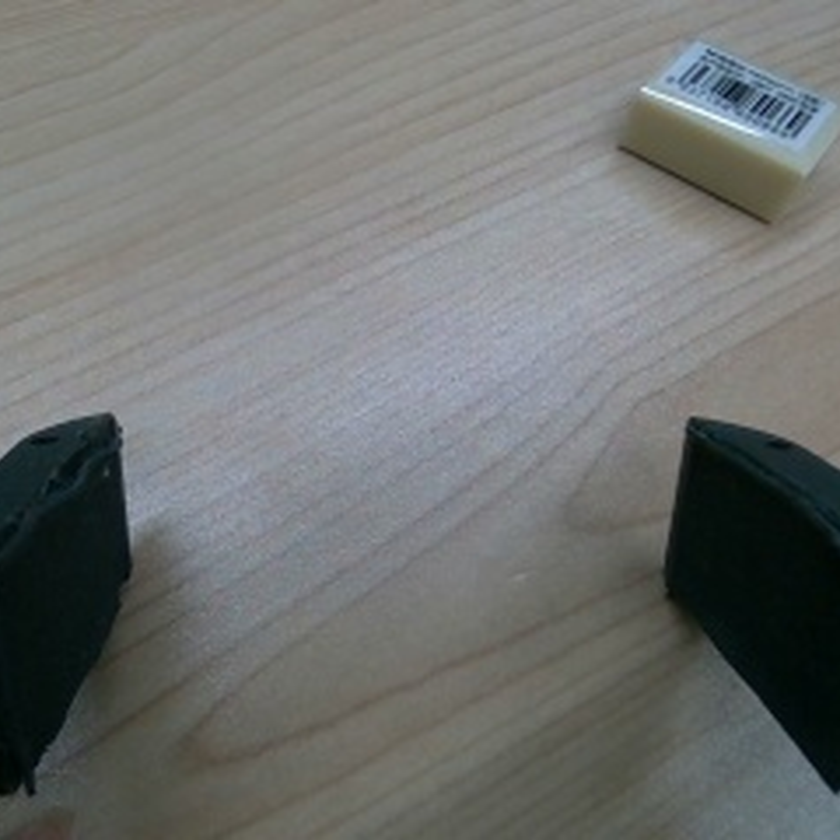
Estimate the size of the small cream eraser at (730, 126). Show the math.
Real size ≈ 3.2 cm
Edge pixels: (646, 85), (815, 169)
Apparent size = √((815 - 646)² + (169 - 85)²) = 189 px
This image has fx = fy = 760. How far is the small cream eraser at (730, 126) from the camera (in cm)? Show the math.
Distance from the camera = focal length × real size / apparent size = 760 × 3.2 / 189 = 12.9 cm
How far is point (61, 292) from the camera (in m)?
0.128
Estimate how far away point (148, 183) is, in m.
0.140
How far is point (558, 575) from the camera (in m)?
0.105
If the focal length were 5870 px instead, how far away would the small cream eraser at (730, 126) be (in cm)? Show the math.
Distance from the camera = focal length × real size / apparent size = 5870 × 3.2 / 189 = 99.4 cm
